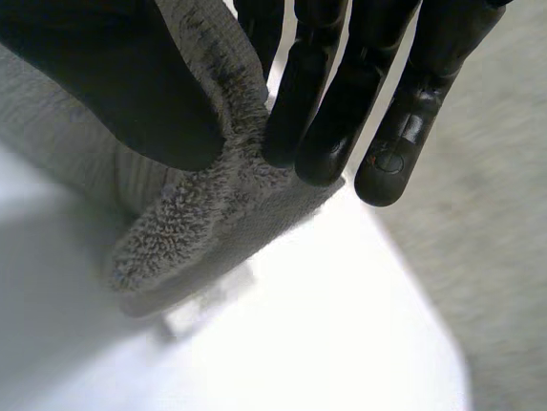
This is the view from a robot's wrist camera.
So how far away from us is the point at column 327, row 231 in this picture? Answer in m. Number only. 0.436
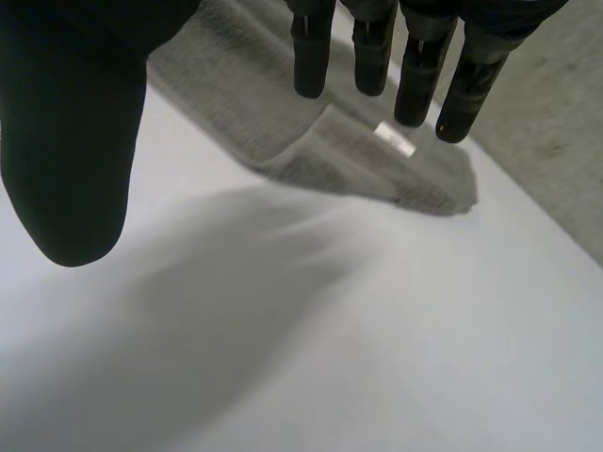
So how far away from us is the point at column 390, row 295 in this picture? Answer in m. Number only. 0.244
